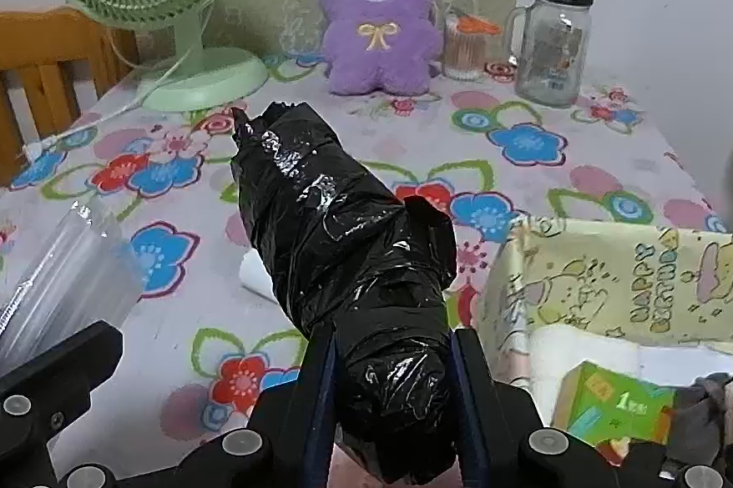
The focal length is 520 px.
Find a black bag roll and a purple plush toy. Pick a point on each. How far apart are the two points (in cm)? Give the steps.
Black bag roll: at (347, 228), depth ~ 12.6 cm
Purple plush toy: at (376, 20), depth ~ 55.8 cm
Gap across the image ~ 22.6 cm
Depth gap = 55.8 - 12.6 = 43.2 cm
Total distance = sqrt(gap across the image**2 + depth gap**2) = sqrt(22.6**2 + 43.2**2) = 48.8 cm
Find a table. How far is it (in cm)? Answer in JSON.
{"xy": [639, 153], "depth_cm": 51.0}
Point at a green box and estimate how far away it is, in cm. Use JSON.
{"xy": [619, 404], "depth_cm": 20.8}
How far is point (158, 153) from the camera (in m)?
0.486
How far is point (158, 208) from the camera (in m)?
0.414
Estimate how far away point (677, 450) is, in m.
0.210
